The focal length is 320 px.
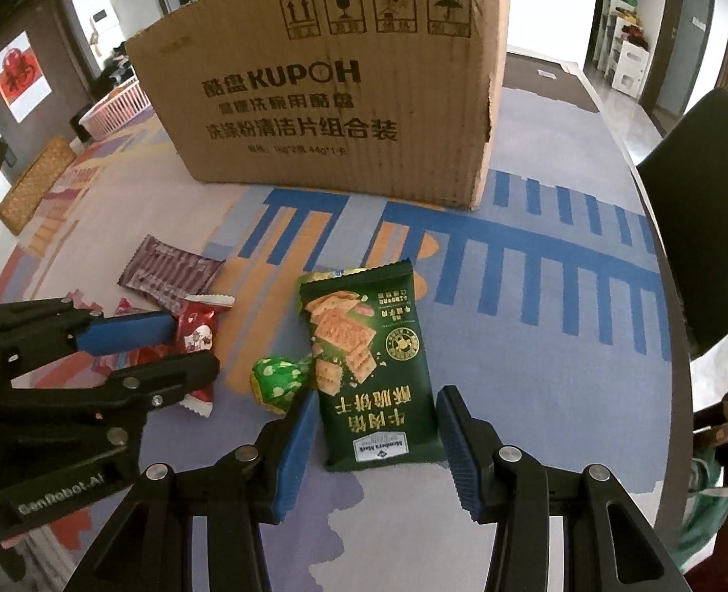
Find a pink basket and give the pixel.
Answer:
(116,107)

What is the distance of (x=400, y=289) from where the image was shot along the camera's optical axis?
0.135 m

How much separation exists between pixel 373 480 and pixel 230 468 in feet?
0.231

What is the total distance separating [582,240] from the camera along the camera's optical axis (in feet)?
0.525

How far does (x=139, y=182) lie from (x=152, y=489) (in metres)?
0.348

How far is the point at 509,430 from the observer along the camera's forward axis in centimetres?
11.7

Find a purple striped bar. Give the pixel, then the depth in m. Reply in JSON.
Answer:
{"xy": [167, 273], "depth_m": 0.183}

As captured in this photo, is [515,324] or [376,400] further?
[515,324]

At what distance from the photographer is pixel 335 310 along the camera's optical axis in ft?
0.439

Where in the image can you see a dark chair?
(716, 211)

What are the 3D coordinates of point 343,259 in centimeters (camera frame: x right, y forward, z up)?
(-1.1, 17.4, 2.0)

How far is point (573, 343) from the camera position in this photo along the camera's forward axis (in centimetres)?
13.1

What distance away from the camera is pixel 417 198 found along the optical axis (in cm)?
18.3

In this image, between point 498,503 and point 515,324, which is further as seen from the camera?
point 515,324

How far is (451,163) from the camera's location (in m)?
0.150

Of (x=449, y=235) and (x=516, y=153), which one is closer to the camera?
(x=449, y=235)

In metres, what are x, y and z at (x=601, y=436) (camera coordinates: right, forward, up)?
(0.111, 0.106, -0.065)

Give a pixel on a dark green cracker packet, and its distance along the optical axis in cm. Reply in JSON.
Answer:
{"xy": [367, 365], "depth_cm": 12.3}

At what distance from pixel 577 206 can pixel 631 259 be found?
0.053 meters

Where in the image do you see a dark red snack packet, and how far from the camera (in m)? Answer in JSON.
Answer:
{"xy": [196, 338], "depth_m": 0.139}

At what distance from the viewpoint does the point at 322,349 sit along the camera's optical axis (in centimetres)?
12.8

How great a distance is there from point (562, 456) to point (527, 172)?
0.187 meters

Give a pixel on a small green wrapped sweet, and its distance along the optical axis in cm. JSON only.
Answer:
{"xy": [275, 383], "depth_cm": 11.8}
